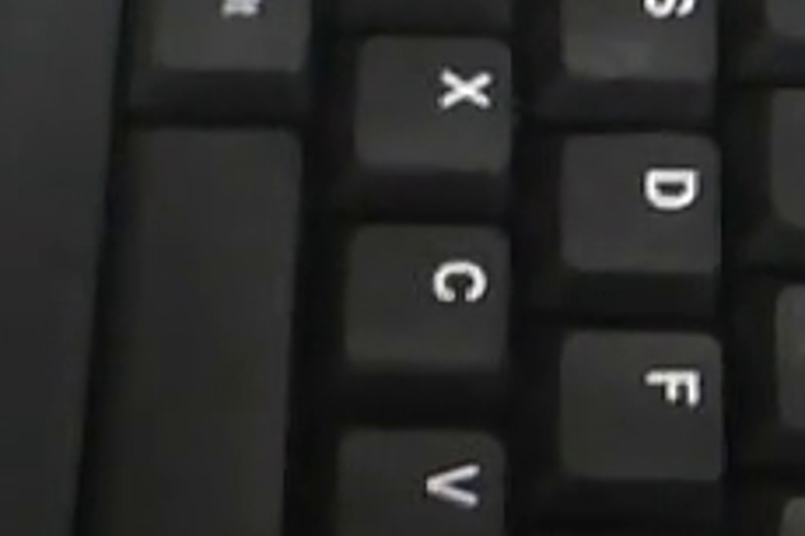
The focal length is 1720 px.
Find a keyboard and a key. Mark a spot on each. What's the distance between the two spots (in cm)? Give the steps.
Keyboard: pixel (705, 173), depth ≈ 15.6 cm
Key: pixel (222, 15), depth ≈ 16.1 cm
Offset across the image ≈ 4.7 cm
Depth offset = 16.1 - 15.6 = 0.5 cm
Straight-line distance = √(offset across the image² + depth offset²) = √(4.7² + 0.5²) = 4.7 cm
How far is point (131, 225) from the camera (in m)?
0.157
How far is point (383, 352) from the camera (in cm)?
15.1
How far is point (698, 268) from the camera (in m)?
0.153
